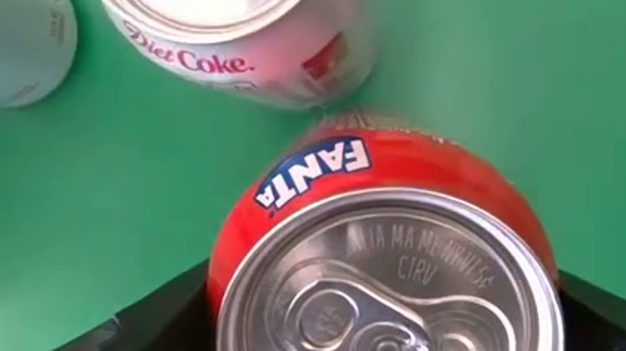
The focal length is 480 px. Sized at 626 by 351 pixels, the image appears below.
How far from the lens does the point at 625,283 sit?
7.75 inches

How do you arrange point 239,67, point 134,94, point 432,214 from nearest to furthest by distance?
point 432,214, point 239,67, point 134,94

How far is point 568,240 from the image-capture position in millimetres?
199

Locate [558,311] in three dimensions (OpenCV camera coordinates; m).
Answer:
(0.037, 0.021, 0.070)

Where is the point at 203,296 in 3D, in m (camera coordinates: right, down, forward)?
(-0.019, 0.022, 0.086)

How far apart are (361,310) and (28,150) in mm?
207

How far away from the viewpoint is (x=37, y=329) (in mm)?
229

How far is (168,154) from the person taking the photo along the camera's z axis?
0.22 meters

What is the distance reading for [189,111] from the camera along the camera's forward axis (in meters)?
0.21

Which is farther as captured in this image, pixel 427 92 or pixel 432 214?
pixel 427 92

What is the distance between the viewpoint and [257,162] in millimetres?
213

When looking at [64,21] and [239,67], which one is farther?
[64,21]

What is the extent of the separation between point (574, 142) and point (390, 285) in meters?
0.16

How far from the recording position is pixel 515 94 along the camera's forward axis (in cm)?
19.9

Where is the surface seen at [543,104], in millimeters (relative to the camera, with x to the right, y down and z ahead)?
(97, -30, 198)

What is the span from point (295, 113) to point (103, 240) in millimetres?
107

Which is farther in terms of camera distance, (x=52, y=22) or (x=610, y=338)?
(x=52, y=22)

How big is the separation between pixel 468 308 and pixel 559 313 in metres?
0.01

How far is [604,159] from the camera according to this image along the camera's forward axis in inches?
7.71

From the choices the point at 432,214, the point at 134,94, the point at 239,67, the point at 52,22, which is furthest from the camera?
the point at 134,94

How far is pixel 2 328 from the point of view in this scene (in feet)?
0.76

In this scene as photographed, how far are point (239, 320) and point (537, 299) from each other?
0.152 ft

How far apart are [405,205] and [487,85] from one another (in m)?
0.15
